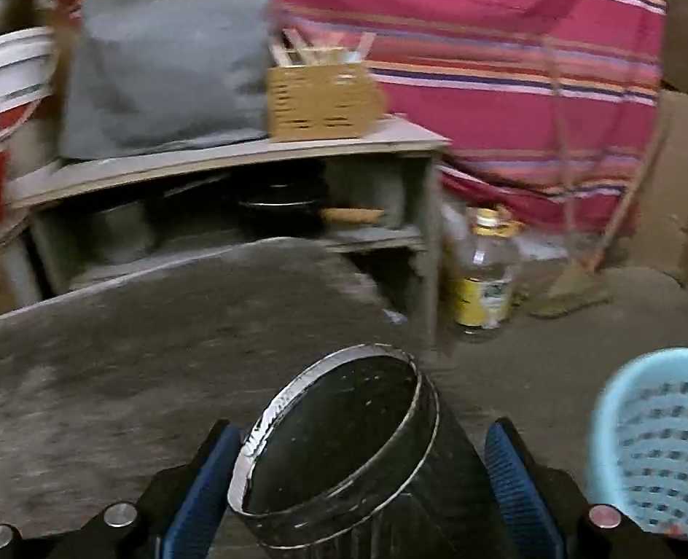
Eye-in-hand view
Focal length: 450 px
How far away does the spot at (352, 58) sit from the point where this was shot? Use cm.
73.8
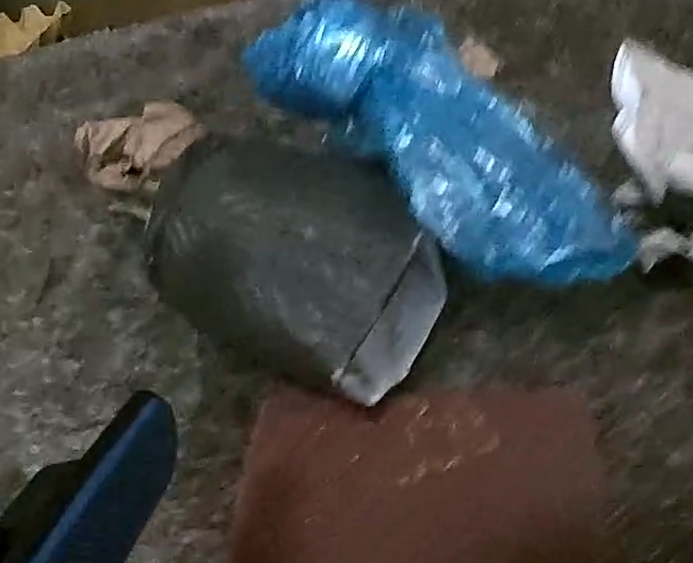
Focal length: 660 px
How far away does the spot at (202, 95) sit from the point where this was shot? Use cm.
30.4
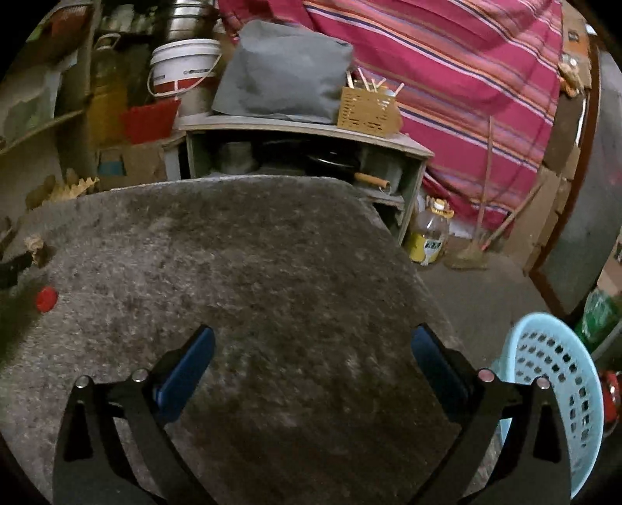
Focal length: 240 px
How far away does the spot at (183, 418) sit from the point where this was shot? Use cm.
10.8
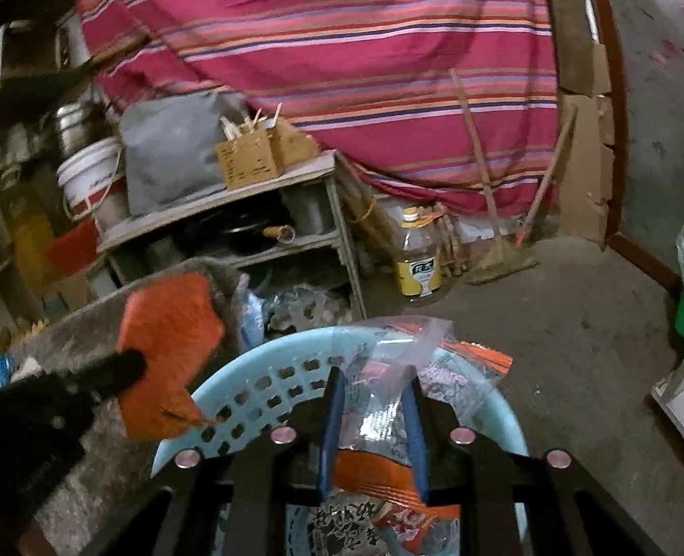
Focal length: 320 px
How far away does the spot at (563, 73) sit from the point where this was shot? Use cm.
94.2
